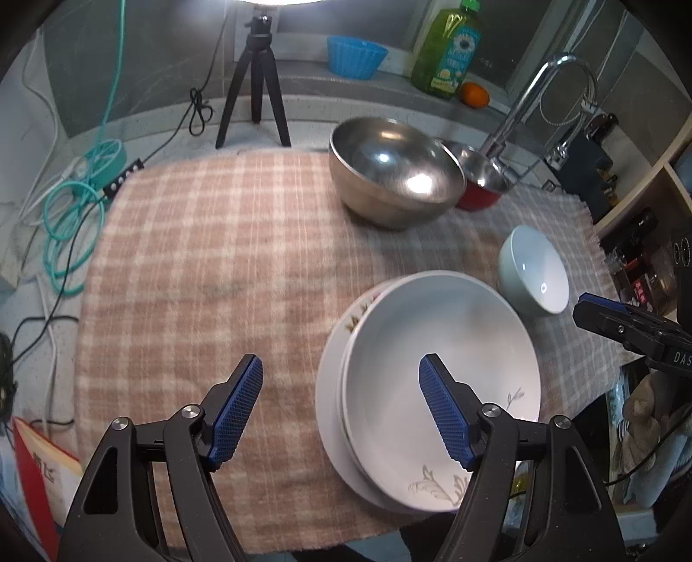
(1) Quick one: how much further out is the spot at pixel (374, 247) than the spot at pixel (487, 430)?
Solution: 195 mm
(2) Not the pixel distance, the real one: how far is the spot at pixel (520, 435) from the spot at pixel (374, 247)?
Solution: 218 mm
(3) Depth of the spot at pixel (207, 314) from the viewer?
Solution: 198 mm
(4) Which is farther out, the spot at pixel (520, 435) or the spot at pixel (446, 225)?
Solution: the spot at pixel (446, 225)
(5) At what distance from the camera does the spot at pixel (539, 365) appear?
Solution: 246 mm
